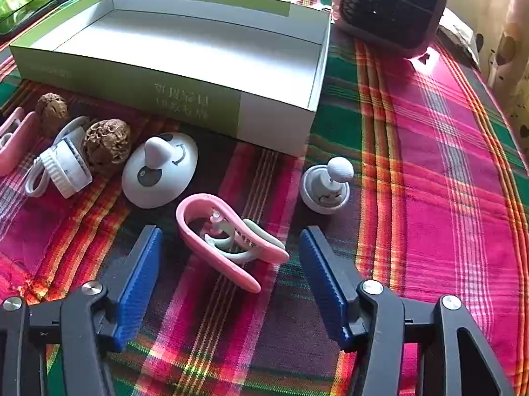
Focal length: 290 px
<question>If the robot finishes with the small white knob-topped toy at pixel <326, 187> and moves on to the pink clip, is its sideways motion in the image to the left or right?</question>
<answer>left</answer>
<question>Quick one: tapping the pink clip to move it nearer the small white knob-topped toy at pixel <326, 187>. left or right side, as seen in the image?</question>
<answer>left</answer>
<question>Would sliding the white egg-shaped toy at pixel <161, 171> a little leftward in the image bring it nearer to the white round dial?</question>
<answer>yes</answer>
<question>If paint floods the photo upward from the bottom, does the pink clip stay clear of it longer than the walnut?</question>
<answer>no</answer>
